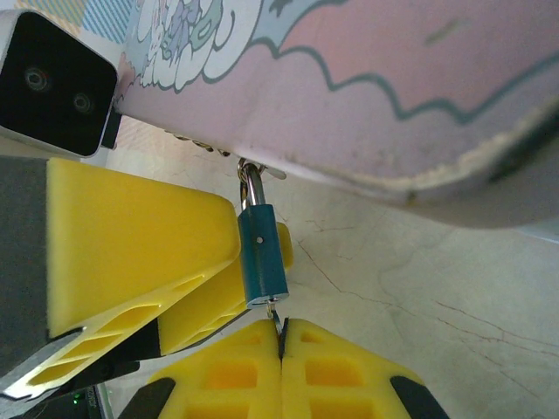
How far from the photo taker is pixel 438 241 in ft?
0.327

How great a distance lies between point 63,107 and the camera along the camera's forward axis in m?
0.132

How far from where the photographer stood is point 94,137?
146mm

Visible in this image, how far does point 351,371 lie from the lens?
0.229 ft

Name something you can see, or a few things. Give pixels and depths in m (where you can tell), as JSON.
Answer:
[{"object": "key", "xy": [277, 316]}, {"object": "padlock", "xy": [264, 257], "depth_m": 0.087}]

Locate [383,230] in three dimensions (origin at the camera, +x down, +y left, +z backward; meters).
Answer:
(0.007, -0.036, -0.115)

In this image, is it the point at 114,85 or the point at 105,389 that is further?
the point at 105,389

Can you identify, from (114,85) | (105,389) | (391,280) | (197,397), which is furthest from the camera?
(105,389)

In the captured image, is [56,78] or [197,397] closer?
[197,397]

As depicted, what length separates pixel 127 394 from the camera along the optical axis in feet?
0.945

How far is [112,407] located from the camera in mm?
316

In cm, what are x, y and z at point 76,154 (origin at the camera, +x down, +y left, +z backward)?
(-2.3, 8.2, -14.0)

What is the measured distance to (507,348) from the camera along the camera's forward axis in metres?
0.081

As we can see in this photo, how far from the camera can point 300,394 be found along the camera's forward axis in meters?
0.058

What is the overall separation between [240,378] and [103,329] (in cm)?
3.0

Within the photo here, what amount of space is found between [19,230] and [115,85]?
109 mm

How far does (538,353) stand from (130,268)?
3.54 inches

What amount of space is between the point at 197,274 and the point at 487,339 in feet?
0.240
